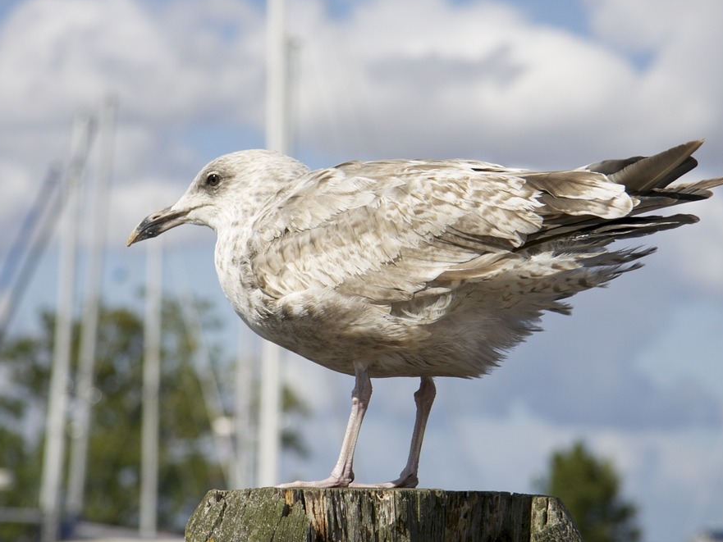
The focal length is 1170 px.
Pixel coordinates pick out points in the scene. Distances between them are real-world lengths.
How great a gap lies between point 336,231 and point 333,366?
58 centimetres

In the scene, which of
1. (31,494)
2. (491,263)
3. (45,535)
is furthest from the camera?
(31,494)

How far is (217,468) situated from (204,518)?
5076cm

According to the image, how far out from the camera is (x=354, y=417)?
452 centimetres

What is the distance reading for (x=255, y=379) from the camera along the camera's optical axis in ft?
165

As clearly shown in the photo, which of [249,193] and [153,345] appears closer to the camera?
[249,193]

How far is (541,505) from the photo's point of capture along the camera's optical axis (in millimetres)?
3940

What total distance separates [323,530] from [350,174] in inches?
63.6

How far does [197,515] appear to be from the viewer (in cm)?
388

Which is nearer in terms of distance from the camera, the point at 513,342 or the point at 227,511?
the point at 227,511

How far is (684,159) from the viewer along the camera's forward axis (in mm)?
4345

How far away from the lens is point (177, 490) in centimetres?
5495

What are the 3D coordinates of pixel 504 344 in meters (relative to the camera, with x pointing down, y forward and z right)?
(0.30, 4.73, 0.57)

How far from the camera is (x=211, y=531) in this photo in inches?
149

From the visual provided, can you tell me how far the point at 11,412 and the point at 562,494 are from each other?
27.3 m

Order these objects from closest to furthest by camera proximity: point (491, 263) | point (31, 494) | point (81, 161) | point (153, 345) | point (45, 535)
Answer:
point (491, 263) < point (45, 535) < point (81, 161) < point (153, 345) < point (31, 494)

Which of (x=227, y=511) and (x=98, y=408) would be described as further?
(x=98, y=408)

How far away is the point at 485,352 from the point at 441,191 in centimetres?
67

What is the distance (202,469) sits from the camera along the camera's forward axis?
5392 centimetres

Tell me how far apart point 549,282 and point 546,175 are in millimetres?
431

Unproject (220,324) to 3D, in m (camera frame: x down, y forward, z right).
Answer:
(2.55, 55.52, -6.74)

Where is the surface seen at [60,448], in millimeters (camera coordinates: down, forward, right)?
(4804, 31260, -8120)

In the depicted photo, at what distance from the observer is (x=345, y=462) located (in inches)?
175
